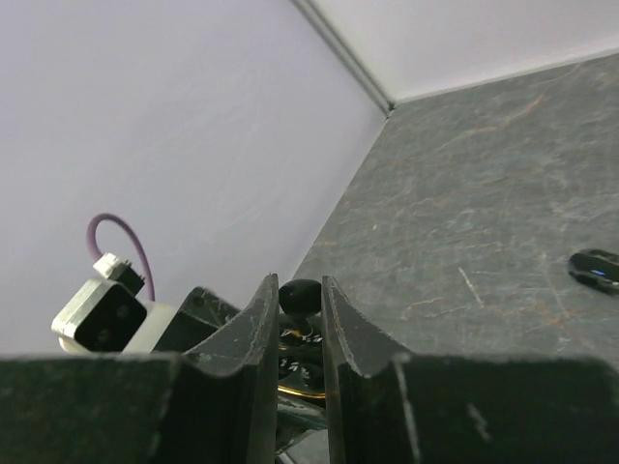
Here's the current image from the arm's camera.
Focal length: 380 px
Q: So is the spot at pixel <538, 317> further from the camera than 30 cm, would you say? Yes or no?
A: Yes.
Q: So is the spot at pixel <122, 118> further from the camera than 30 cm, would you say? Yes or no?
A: Yes.
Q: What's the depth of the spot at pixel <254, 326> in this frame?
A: 9.5 cm.
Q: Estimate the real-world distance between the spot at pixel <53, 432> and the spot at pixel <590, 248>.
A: 49.3 cm.
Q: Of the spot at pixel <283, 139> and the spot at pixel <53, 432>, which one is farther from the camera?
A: The spot at pixel <283, 139>.
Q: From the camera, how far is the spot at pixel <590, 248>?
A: 40.2 cm.
